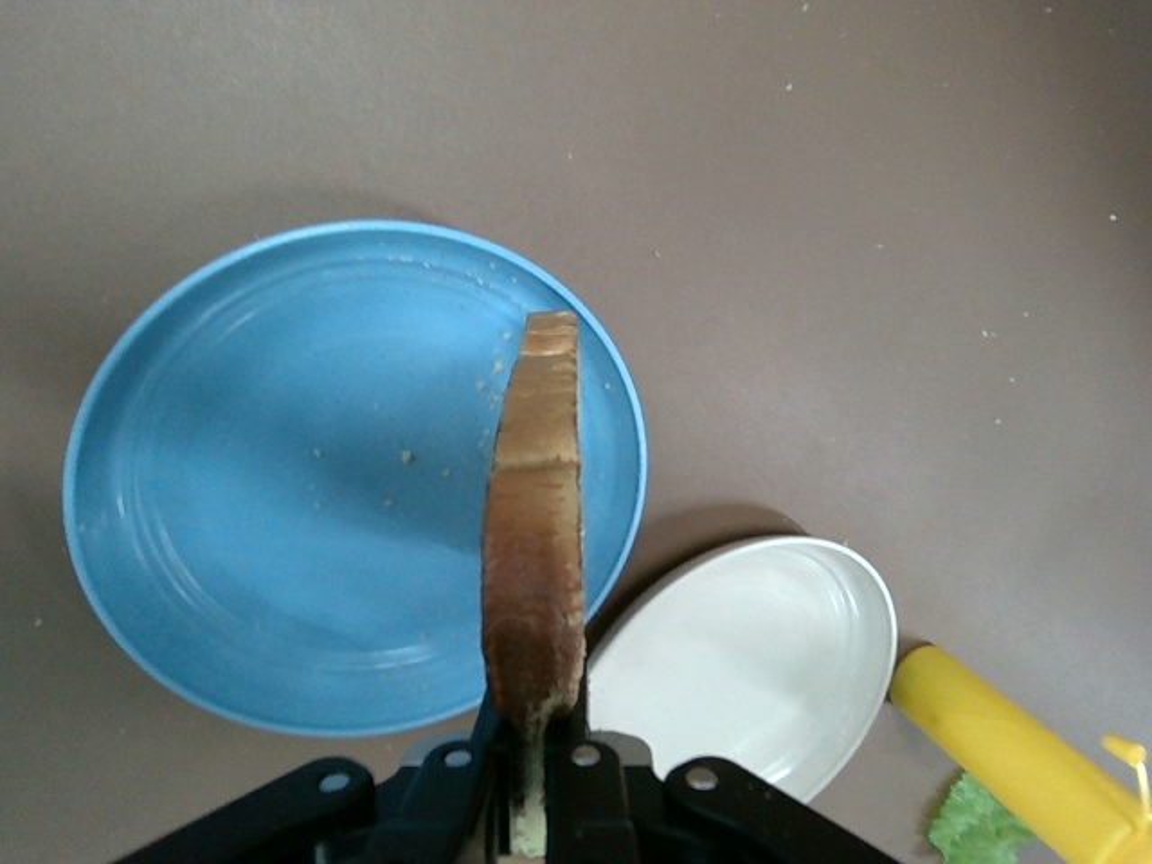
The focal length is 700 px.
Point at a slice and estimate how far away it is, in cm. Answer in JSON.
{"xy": [539, 539], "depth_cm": 11.6}
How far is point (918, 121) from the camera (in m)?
0.306
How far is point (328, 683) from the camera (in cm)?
26.6
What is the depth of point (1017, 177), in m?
0.336
